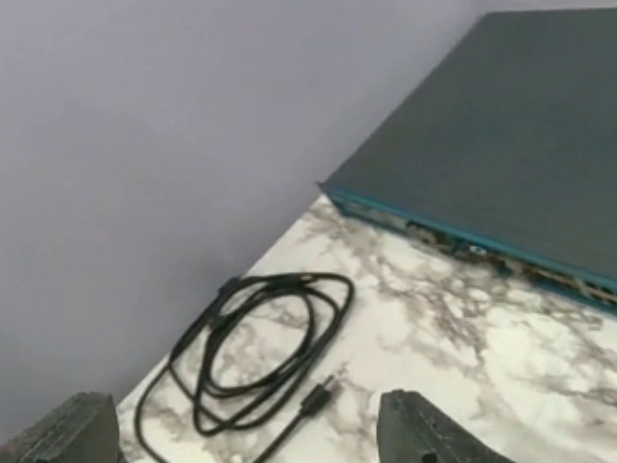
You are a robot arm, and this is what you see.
Q: What's the camera's distance to the surface at (368, 126)?
A: I'd estimate 96.8 cm.
Q: How far from the camera would you say the surface at (586, 316) is?
A: Depth: 55.1 cm.
Q: I'd like the distance from the camera to the surface at (13, 378).
A: 80.7 cm.
Q: Distance between the surface at (368, 126) and the surface at (200, 331) please
A: Around 34.6 cm.
Q: the surface at (437, 355) vs the surface at (200, 331), which is further away
A: I'd go with the surface at (200, 331).
